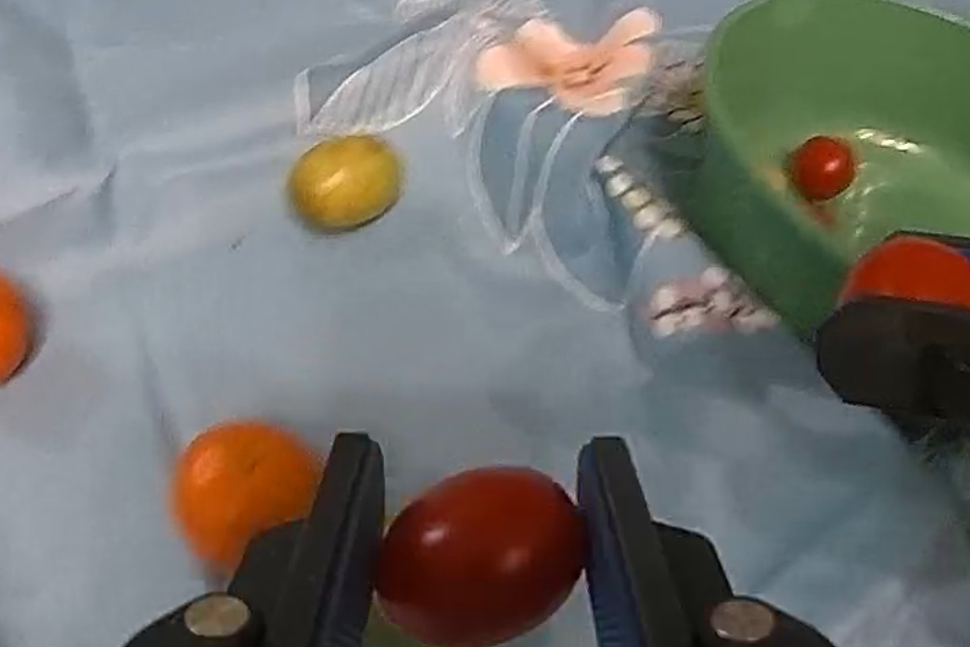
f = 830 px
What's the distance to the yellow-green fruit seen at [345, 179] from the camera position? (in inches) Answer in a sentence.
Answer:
The range from the camera to the yellow-green fruit seen at [345, 179] is 12.2 in.
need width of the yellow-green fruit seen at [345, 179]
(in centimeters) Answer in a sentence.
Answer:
The true width of the yellow-green fruit seen at [345, 179] is 4.6 cm.
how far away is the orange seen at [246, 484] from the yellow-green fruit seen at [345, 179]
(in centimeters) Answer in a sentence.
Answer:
Going straight from the yellow-green fruit seen at [345, 179] to the orange seen at [246, 484] covers 13.5 cm.
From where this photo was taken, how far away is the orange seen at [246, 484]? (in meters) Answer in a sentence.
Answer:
Along the camera's viewing axis, the orange seen at [246, 484] is 0.210 m out.
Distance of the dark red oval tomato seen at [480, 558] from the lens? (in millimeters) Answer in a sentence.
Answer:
In this image, the depth of the dark red oval tomato seen at [480, 558] is roughly 103 mm.
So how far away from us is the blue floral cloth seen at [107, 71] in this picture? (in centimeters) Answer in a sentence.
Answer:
Relative to the camera, the blue floral cloth seen at [107, 71] sits at a depth of 37.0 cm.
